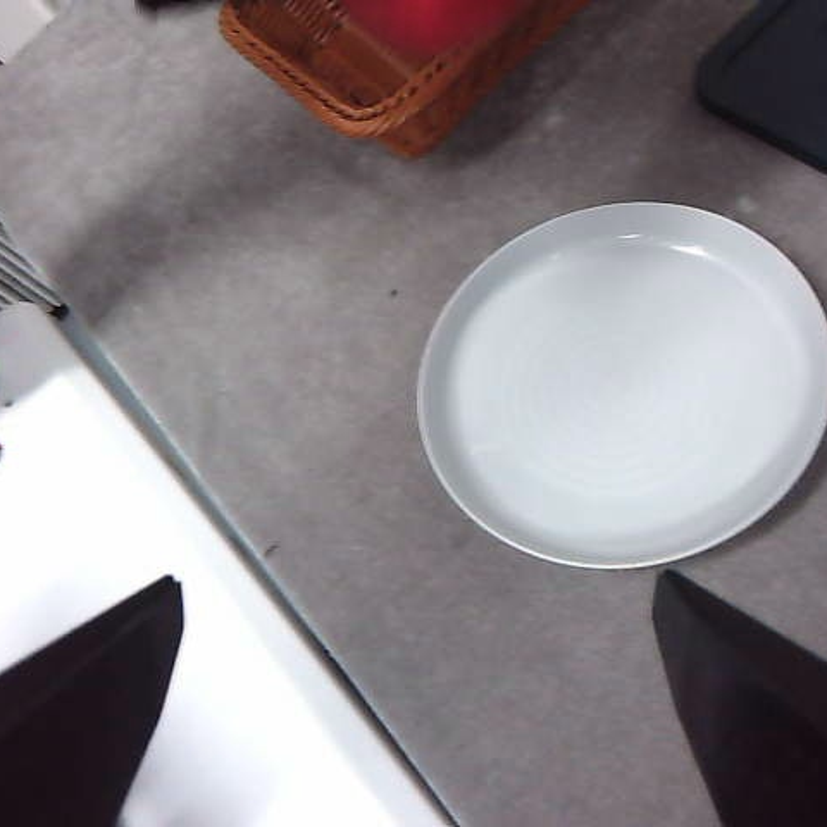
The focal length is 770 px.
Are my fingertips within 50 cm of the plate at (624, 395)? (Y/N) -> Y
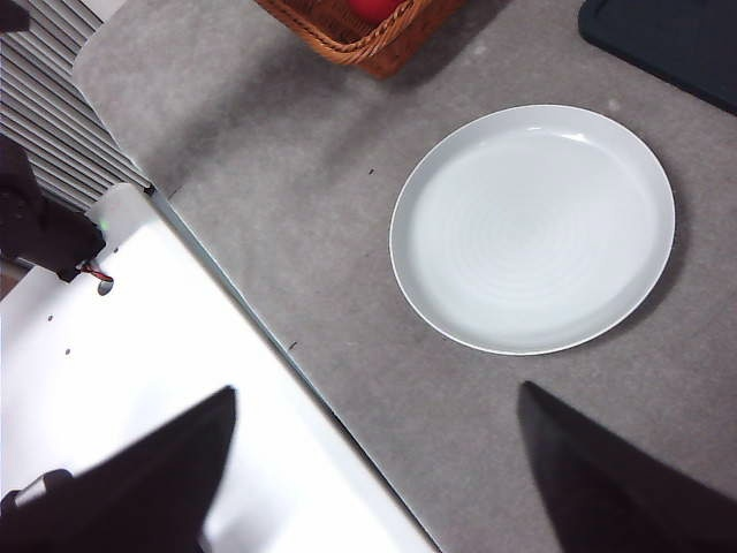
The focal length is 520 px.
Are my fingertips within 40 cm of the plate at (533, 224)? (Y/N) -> Y
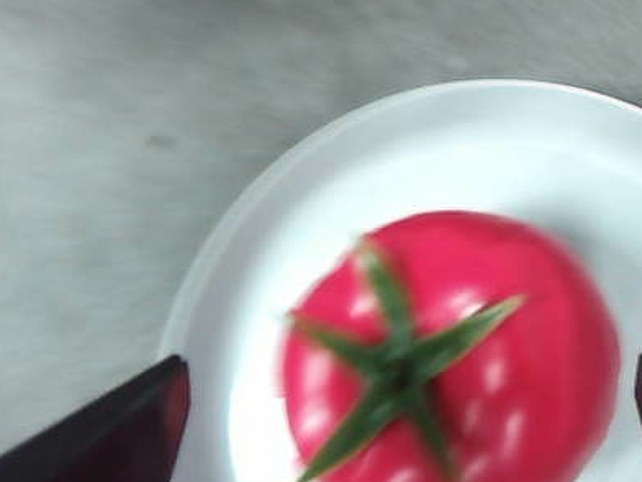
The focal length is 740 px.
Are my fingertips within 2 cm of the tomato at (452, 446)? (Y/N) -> N
